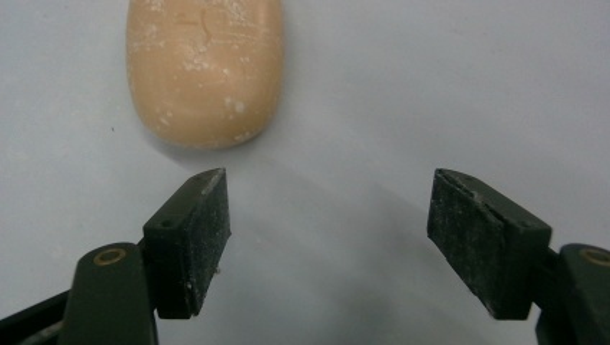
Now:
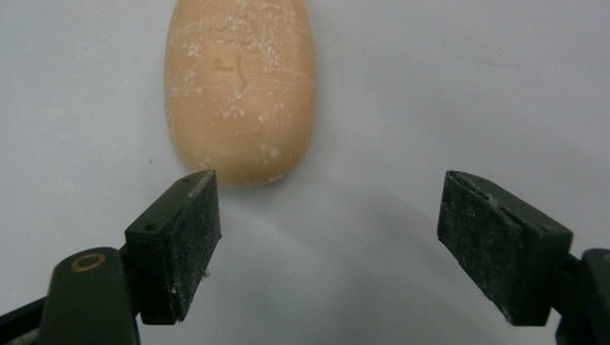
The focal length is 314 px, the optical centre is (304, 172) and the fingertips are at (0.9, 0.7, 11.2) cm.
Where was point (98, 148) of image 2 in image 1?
[56, 115]
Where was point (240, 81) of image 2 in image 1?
[204, 34]
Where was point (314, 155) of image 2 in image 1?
[284, 120]
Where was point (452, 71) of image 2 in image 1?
[420, 38]
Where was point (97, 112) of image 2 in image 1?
[55, 79]
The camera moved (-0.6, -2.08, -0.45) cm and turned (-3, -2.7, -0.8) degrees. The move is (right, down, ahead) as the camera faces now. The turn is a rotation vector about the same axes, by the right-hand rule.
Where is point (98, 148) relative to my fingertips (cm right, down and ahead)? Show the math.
Same point in image 1: (56, 115)
Lens distortion: small
With the camera's turn undone = (56, 115) rotated by (3, 2.7, 0.8) degrees = (78, 97)
Disparity in y = 97 − 148 = -51 px
Pixels from centre = 97 − 172 = -75 px
Depth = (focal length × move down − pixels from centre × move ahead) / disparity = (314 × (-2.08) − (-75) × (-0.45)) / (-51) = (-653.12 − 33.75) / (-51) = -686.87 / (-51) = 13.5 cm
Right of the camera = (x − centre x) × depth / focal length = (98 − 304) × 13.5 / 314 = -8.9 cm
Down from the camera = (y − centre y) × depth / focal length = (148 − 172) × 13.5 / 314 = -1.0 cm
Offset = (right, down, depth) − fingertips = (-8.9, -1.0, 13.5) − (0.9, 0.7, 11.2) = (-9.8, -1.7, 2.3) cm
Is that point where the fingertips would close? no
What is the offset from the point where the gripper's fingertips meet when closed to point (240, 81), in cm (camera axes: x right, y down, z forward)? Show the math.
Same point in image 1: (204, 34)
Lens distortion: small
With the camera's turn undone = (204, 34) rotated by (3, 2.7, 0.8) degrees = (220, 15)
Disparity in y = 15 − 81 = -66 px
Pixels from centre = 15 − 172 = -157 px
Depth = (focal length × move down − pixels from centre × move ahead) / disparity = (314 × (-2.08) − (-157) × (-0.45)) / (-66) = (-653.12 − 70.65) / (-66) = -723.77 / (-66) = 11.0 cm
Right of the camera = (x − centre x) × depth / focal length = (240 − 304) × 11.0 / 314 = -2.2 cm
Down from the camera = (y − centre y) × depth / focal length = (81 − 172) × 11.0 / 314 = -3.2 cm
Offset = (right, down, depth) − fingertips = (-2.2, -3.2, 11.0) − (0.9, 0.7, 11.2) = (-3.1, -3.9, -0.2) cm
Is that point where the fingertips would close? no
